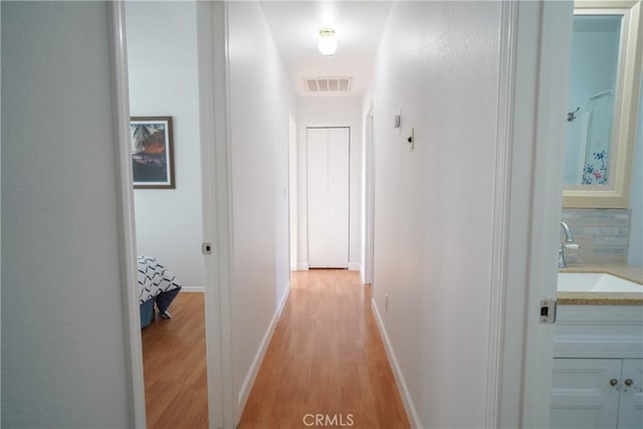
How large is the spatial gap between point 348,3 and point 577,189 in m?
1.87

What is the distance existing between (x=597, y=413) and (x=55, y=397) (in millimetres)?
1666

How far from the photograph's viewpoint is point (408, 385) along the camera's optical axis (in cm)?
178

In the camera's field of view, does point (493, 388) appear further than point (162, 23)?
No

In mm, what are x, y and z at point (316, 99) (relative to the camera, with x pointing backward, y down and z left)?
(-4605, -1680, 66)

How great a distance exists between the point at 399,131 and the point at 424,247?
0.88 m

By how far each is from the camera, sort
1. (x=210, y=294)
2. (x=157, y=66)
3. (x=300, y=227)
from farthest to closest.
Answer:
(x=300, y=227), (x=157, y=66), (x=210, y=294)

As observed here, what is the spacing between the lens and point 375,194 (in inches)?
125

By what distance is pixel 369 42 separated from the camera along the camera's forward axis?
2.86 meters

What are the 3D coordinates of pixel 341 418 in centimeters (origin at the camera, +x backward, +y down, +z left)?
(-175, 114, -11)

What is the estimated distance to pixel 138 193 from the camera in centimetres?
370

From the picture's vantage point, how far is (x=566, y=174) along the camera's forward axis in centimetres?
161

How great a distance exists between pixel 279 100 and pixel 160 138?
5.10 feet

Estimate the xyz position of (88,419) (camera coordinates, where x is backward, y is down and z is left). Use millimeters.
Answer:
(-646, 422, 479)

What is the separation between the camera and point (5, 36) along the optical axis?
0.48 meters

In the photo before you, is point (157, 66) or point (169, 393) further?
point (157, 66)

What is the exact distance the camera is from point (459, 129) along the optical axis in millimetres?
1080

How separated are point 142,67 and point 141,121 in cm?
58

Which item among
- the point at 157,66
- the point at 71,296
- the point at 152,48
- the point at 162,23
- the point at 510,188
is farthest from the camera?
the point at 157,66

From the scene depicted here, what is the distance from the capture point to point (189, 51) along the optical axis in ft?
9.54

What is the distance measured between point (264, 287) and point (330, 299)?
1309mm

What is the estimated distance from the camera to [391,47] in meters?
2.28

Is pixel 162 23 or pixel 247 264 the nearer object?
pixel 247 264
